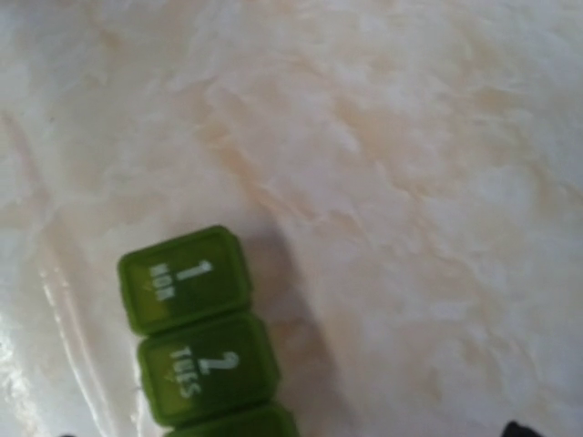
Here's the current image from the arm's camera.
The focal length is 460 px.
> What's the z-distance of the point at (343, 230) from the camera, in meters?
0.174 m
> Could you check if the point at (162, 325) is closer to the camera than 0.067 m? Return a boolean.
False
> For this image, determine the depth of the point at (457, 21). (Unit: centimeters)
20.5 cm
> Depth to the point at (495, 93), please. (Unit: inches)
7.5 in
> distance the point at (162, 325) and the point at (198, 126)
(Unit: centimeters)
8.8 cm
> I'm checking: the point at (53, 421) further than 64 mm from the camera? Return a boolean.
True
